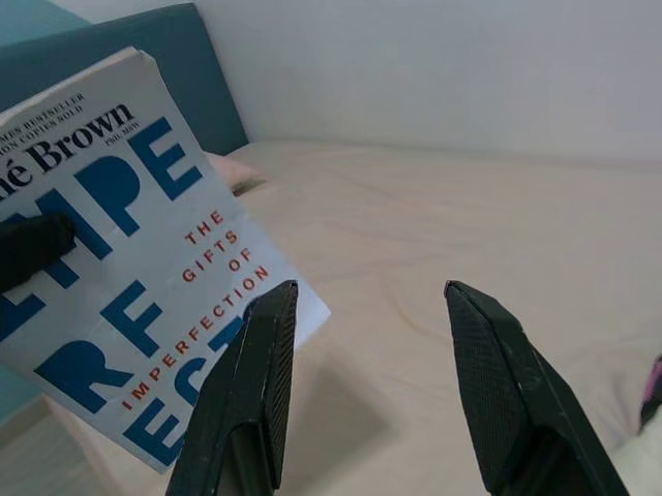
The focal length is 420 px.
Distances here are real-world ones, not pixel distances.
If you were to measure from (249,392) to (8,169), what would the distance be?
178 mm

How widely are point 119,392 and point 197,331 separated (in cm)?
4.9

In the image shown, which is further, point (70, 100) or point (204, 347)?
point (204, 347)

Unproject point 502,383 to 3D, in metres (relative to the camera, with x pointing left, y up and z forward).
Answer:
(-0.031, -0.025, 0.075)

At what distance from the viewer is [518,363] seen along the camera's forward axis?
7.6cm

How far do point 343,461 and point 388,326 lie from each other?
194 mm

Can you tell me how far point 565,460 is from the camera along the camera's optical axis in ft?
0.210

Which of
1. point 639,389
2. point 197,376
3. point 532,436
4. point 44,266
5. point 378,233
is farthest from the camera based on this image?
point 378,233

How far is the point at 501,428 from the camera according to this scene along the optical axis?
7.5 centimetres

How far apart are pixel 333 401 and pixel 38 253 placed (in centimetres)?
38.7

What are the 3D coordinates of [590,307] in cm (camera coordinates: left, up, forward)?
(-31.2, -7.7, 50.1)

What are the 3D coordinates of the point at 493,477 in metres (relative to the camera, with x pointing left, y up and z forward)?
(-0.030, -0.043, 0.077)

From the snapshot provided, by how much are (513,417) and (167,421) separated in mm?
220

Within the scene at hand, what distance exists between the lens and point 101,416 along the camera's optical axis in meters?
0.215

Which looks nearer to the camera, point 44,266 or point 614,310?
point 44,266

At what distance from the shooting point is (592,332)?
47.2 cm

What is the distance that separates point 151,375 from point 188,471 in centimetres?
18.9

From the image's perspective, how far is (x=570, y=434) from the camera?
6.5 centimetres

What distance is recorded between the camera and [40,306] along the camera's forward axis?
0.635ft

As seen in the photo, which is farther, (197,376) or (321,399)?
(321,399)

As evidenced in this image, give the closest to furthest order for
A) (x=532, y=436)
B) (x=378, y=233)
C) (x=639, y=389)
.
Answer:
(x=532, y=436) < (x=639, y=389) < (x=378, y=233)

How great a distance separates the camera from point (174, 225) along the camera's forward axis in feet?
0.752

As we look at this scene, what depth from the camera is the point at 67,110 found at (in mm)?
190
